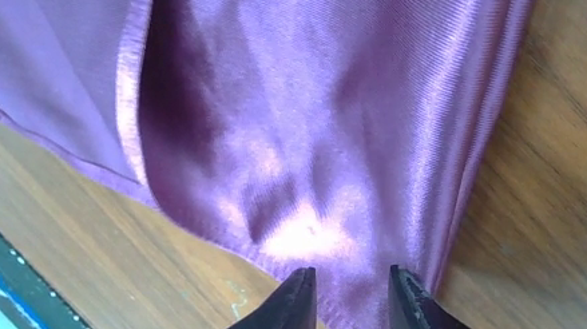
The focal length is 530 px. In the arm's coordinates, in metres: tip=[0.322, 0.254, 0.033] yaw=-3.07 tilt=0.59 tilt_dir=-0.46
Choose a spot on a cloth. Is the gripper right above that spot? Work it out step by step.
Cloth: pixel (274, 62)
Spot straight below the gripper: (379, 245)
Gap right in the image ≈ -0.037 m
Gap up in the image ≈ 0.050 m
Image right, in the arm's axes = (cos(yaw), sin(yaw)) = (cos(-3.07), sin(-3.07)) = (-0.997, -0.072)
Image up, in the arm's axes = (-sin(yaw), cos(yaw)) = (0.072, -0.997)
Move = gap right · image right + gap up · image up = -0.037 · (-0.997, -0.072) + 0.050 · (0.072, -0.997) = (0.040, -0.047) m
Goal = tip + move = (0.322, 0.254) + (0.040, -0.047) = (0.362, 0.207) m
Length of the move = √(0.040² + (-0.047)²) = 0.062 m
Lined up (within 0.02 m)? 0.062 ≥ 0.02, so no
